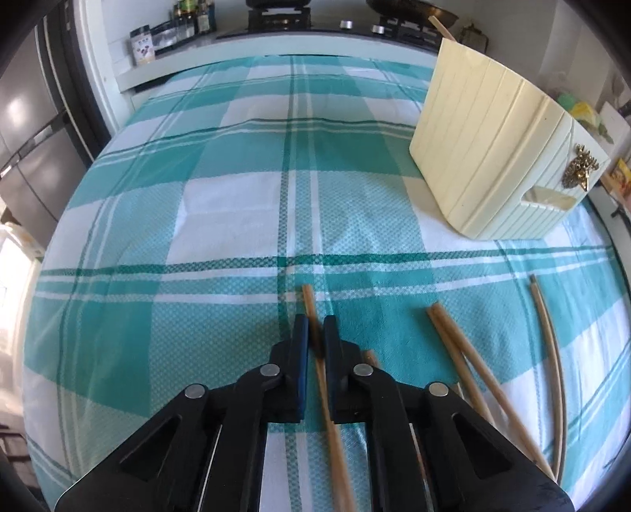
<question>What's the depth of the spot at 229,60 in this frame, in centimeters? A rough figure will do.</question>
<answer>37 cm</answer>
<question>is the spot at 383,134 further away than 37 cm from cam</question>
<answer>No</answer>
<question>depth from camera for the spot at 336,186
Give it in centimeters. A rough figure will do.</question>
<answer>18 cm</answer>
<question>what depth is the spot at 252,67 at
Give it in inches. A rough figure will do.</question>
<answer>13 in</answer>
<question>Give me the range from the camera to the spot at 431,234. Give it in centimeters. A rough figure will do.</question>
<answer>16 cm</answer>
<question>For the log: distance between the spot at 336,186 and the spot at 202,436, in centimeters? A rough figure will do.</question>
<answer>17 cm</answer>
